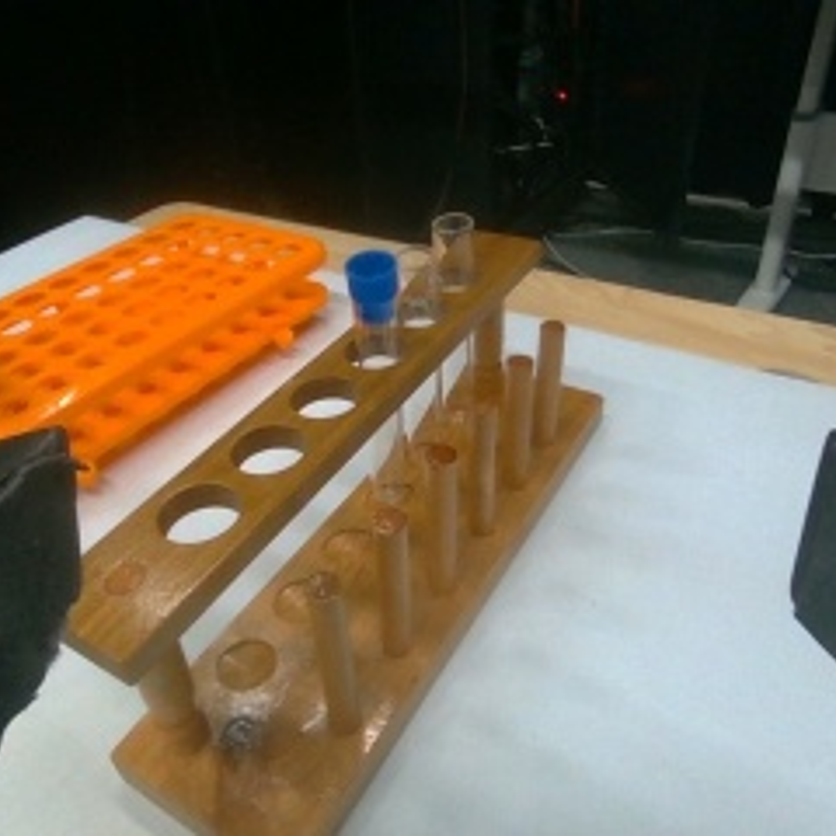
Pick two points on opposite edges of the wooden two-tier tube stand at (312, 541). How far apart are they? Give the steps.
Real size ≈ 24.5 cm
Edge pixels: (145, 792), (514, 238)
Apparent size = √((514 − 145)² + (792 − 238)²) = 666 px
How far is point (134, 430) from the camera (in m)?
0.359
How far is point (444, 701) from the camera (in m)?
0.245
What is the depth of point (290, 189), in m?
1.719
